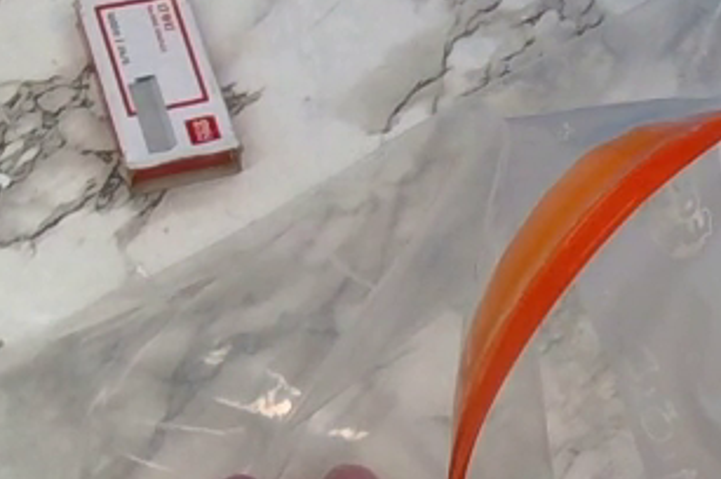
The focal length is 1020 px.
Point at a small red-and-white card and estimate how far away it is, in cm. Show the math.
Pixel: (160, 71)
Edge pixels: (100, 91), (205, 58)
Apparent size = √((205 − 100)² + (91 − 58)²) = 110 px
Physical size ≈ 3.6 cm
Depth = focal length × physical size ÷ apparent size = 1020 × 3.6 ÷ 110 = 33.4 cm
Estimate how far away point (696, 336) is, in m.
0.38
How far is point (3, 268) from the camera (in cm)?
32.2
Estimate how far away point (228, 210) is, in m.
0.34
